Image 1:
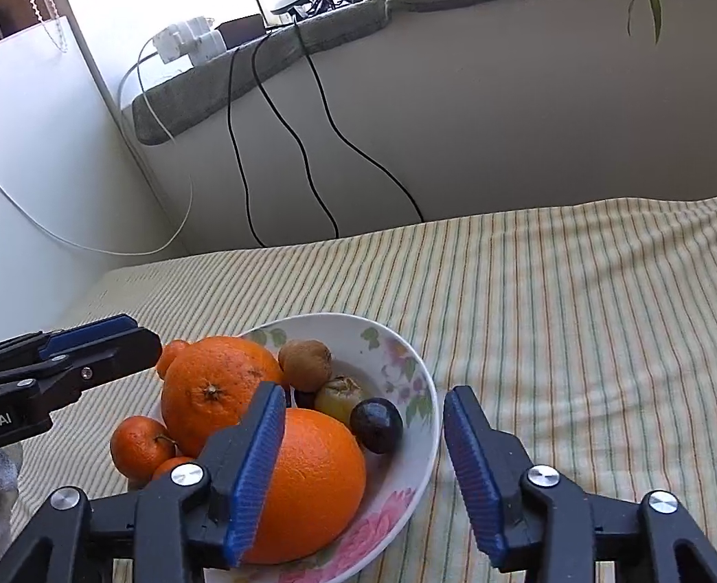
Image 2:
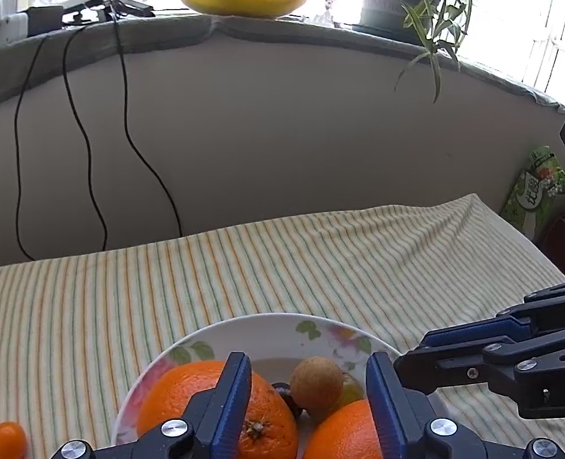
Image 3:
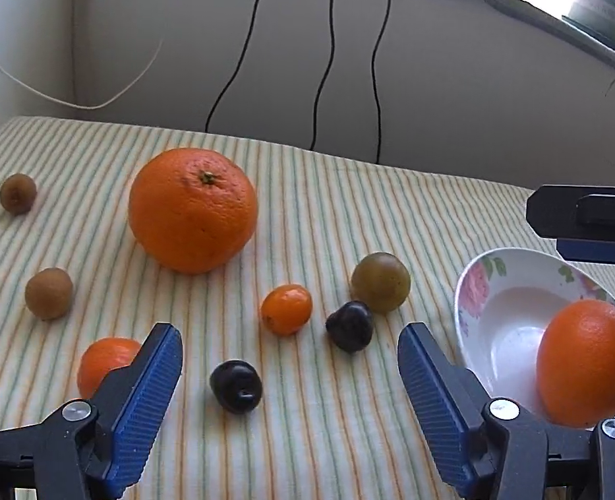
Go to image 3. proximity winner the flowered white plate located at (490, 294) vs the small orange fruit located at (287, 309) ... The small orange fruit
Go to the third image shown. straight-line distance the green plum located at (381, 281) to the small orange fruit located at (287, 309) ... 56 millimeters
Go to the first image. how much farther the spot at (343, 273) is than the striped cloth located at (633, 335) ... 139 millimeters
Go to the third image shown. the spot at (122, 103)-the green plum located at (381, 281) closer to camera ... The green plum located at (381, 281)
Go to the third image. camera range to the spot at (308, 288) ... 235 millimeters
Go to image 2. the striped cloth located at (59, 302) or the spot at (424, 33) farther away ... The spot at (424, 33)
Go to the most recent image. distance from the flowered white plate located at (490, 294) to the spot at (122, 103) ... 447 millimeters
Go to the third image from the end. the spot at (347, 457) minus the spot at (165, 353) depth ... -82 millimeters
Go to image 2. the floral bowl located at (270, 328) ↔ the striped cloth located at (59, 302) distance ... 172 millimeters
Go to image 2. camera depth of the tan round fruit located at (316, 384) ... 156 millimeters
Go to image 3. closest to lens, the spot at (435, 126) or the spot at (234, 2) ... The spot at (234, 2)
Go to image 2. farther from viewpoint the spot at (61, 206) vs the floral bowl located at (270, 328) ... The spot at (61, 206)
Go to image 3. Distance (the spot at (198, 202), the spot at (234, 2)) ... 300 millimeters
